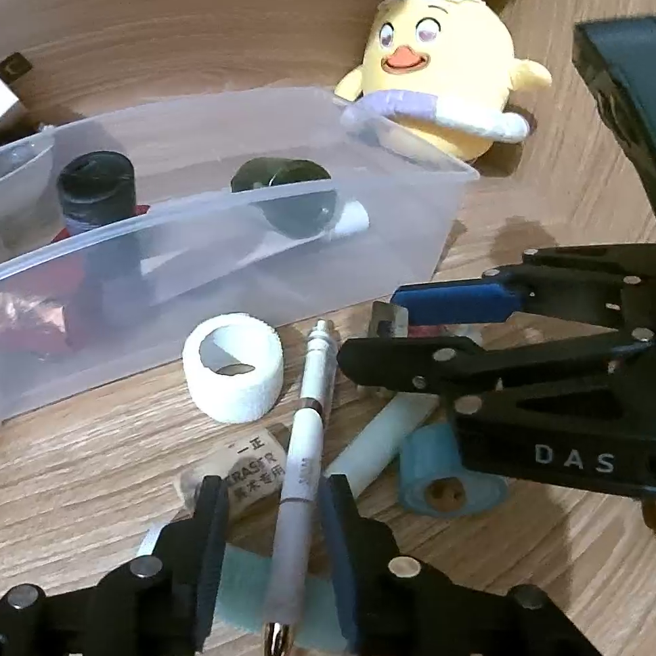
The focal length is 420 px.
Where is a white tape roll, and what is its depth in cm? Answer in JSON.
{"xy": [237, 344], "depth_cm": 16.8}
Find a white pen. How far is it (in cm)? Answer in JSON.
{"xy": [282, 610], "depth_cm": 9.8}
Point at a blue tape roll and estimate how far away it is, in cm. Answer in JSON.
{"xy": [429, 451], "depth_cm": 12.1}
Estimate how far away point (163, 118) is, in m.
0.22
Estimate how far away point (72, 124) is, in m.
0.19
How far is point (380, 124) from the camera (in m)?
0.20
